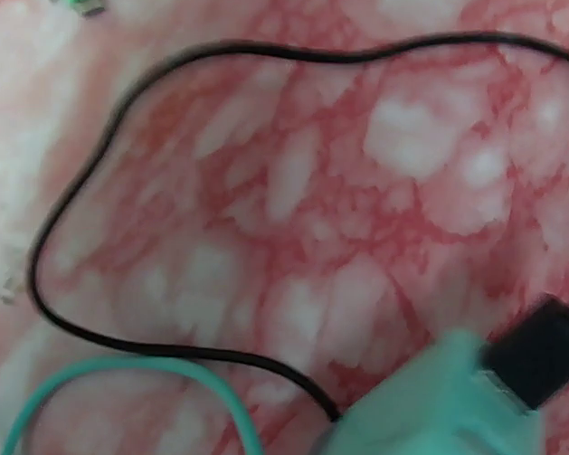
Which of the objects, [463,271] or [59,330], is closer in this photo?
[463,271]

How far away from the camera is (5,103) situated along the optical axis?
0.605ft

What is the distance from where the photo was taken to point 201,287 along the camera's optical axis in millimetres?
151

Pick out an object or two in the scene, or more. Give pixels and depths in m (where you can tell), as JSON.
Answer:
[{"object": "pink marbled table", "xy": [444, 141], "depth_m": 0.136}, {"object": "black cable", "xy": [100, 141]}]

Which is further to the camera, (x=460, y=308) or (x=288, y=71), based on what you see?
(x=288, y=71)

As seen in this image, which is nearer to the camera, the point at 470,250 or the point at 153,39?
the point at 470,250

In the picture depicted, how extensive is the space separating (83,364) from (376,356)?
0.266 feet

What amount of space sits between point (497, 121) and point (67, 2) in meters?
0.138

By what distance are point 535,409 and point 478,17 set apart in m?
0.092

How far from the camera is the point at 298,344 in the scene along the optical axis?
0.141 m

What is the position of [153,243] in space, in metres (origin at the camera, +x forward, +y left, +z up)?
(0.158, 0.034, -0.004)

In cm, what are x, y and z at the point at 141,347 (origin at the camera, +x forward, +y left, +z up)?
(15.4, 3.7, -3.1)

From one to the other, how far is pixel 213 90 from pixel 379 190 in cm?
5.2

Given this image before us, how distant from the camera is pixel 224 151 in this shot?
15.4 centimetres

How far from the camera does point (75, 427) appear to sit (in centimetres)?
15.9

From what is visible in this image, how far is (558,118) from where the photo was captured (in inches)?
5.04

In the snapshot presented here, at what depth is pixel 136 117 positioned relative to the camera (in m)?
0.165

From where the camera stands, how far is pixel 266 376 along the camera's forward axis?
14.2 centimetres
